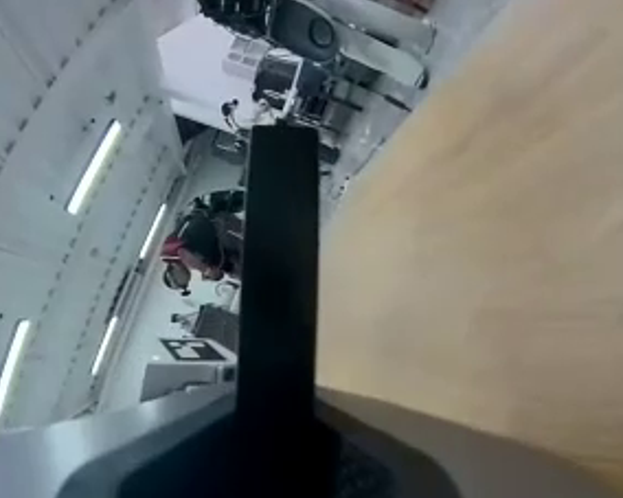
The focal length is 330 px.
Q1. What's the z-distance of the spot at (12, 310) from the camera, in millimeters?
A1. Approximately 2635mm.

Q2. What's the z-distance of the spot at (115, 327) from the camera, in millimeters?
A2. Approximately 4316mm.

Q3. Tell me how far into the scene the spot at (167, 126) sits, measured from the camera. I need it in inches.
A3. Approximately 171.5in.

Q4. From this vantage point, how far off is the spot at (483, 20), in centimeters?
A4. Approximately 121.6cm.

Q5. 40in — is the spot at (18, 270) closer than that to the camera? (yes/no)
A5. No.

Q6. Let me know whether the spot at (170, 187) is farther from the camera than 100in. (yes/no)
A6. Yes.

